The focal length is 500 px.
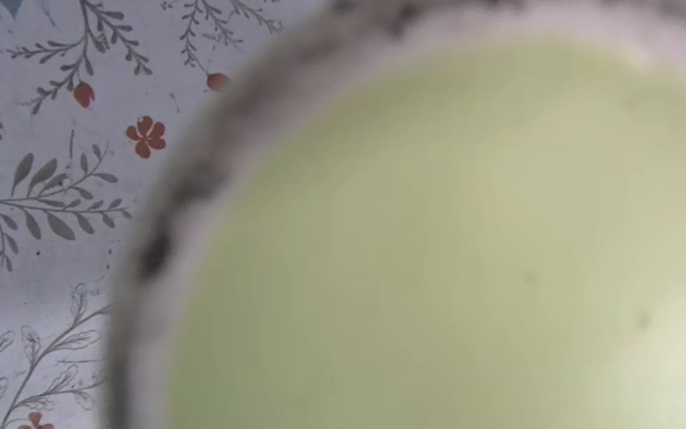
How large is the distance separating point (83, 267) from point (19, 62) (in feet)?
0.295

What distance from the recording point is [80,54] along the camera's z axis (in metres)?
0.274

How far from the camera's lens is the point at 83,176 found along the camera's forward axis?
0.867ft

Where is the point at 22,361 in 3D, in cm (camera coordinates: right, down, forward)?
(-13.0, 6.0, 25.2)

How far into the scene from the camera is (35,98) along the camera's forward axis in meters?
0.272

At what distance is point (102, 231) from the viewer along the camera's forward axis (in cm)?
25.9

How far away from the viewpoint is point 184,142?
0.254 meters

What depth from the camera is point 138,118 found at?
26.8 centimetres

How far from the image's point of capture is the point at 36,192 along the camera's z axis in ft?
0.868

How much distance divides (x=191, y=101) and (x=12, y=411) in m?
0.144

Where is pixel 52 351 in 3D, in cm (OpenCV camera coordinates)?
(-11.9, 5.7, 25.2)

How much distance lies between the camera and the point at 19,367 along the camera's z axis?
252mm

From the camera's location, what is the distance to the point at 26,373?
25.1 centimetres

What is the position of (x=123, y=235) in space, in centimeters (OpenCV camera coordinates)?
(-9.2, 1.0, 25.8)
